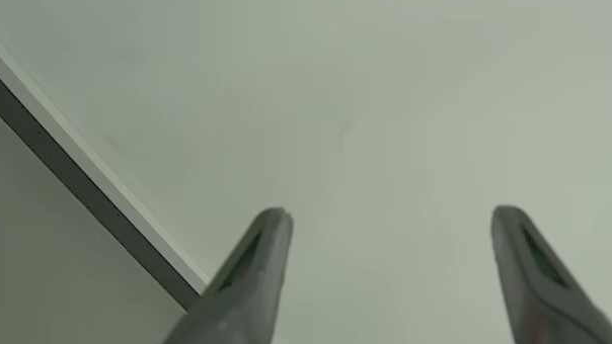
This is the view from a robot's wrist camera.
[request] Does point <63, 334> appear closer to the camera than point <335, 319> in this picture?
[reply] yep
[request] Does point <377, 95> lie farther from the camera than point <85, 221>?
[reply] nope
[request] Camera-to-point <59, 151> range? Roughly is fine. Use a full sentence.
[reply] From the viewpoint of this photo, point <59, 151> is 70 cm away.
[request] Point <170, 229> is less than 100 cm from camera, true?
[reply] yep
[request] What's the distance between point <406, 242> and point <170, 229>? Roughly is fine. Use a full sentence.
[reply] The 3D distance between point <406, 242> and point <170, 229> comes to 33 cm.
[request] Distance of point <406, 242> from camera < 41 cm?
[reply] nope
